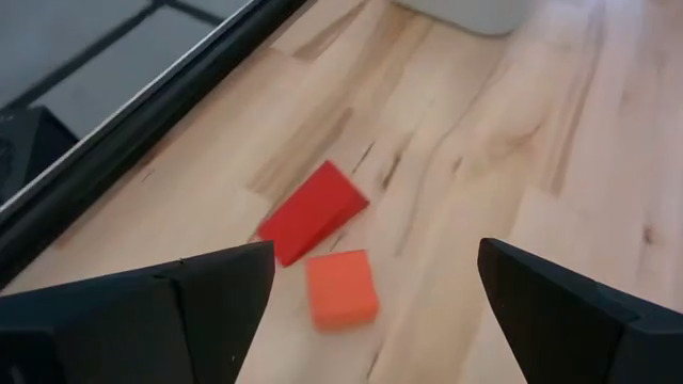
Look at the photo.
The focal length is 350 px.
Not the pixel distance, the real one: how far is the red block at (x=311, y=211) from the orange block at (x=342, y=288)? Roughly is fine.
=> Approx. 5 cm
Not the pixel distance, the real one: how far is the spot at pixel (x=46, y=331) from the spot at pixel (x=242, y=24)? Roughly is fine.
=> Approx. 29 cm
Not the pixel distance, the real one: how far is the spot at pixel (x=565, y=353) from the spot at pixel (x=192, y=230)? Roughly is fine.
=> Approx. 19 cm
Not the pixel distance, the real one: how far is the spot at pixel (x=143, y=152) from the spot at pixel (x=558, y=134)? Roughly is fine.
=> Approx. 28 cm
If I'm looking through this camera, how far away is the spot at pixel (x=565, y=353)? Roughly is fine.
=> Approx. 7 cm
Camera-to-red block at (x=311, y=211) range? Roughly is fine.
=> Approx. 19 cm
